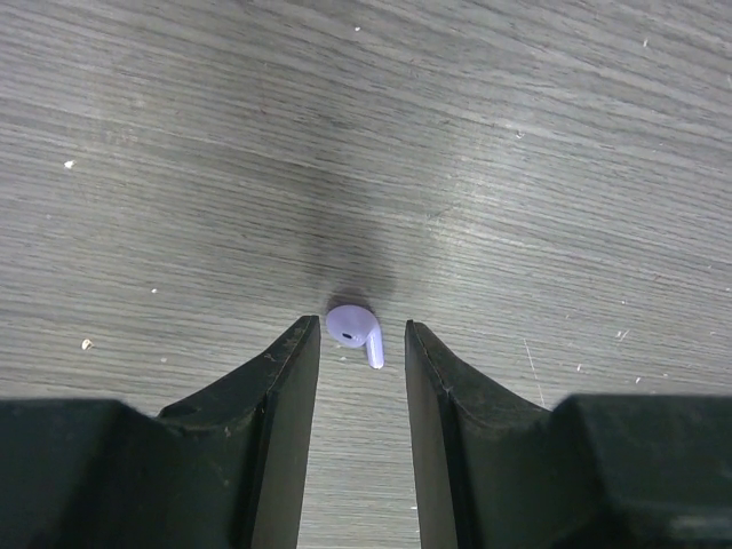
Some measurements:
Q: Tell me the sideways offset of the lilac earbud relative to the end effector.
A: 0.003 m left.
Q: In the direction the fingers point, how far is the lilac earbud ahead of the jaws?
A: 0.005 m.
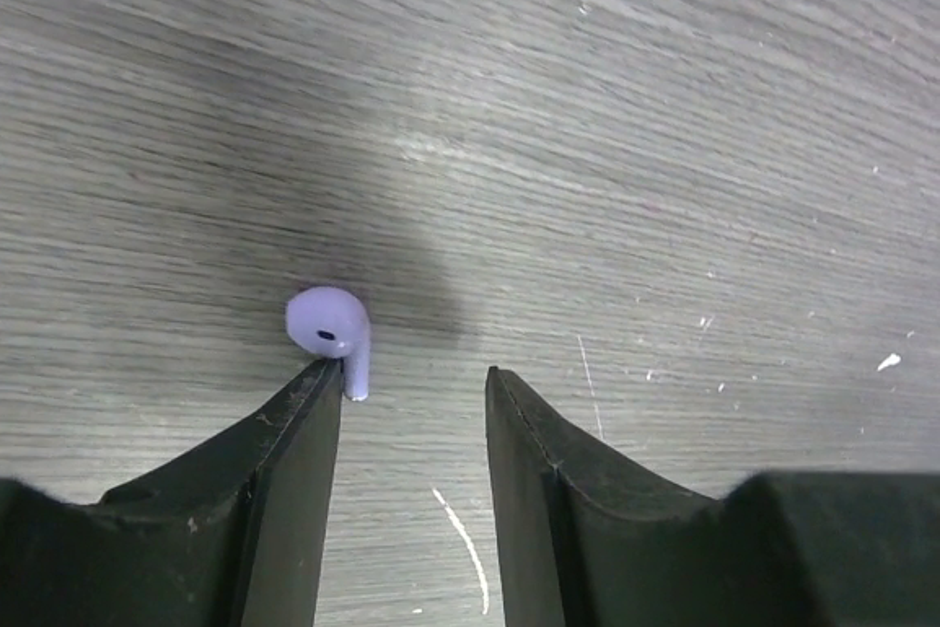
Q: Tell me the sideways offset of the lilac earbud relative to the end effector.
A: 0.018 m left.
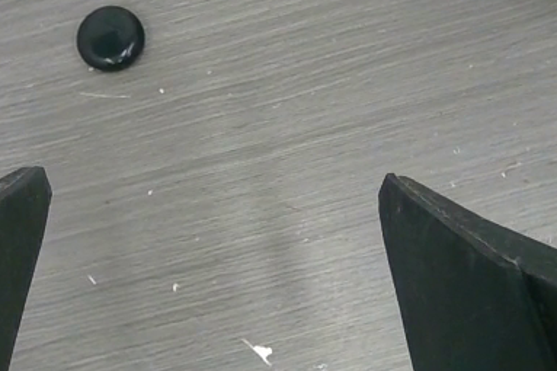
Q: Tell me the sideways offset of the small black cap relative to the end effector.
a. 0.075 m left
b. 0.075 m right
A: a. 0.075 m left
